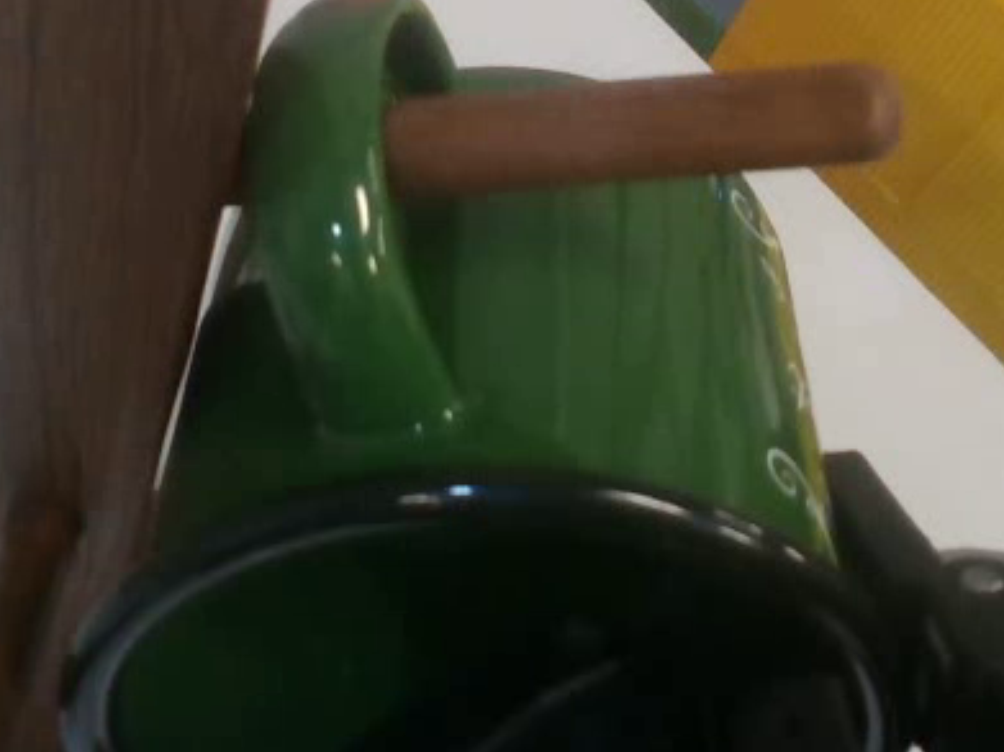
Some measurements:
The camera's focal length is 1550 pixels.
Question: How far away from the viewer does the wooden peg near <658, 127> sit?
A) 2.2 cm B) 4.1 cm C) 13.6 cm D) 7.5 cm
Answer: C

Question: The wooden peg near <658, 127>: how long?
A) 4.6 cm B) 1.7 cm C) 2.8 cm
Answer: A

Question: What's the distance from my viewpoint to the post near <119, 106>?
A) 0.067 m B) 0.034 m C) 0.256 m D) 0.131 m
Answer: D

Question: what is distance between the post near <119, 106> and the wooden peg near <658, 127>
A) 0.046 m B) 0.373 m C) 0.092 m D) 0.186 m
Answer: A

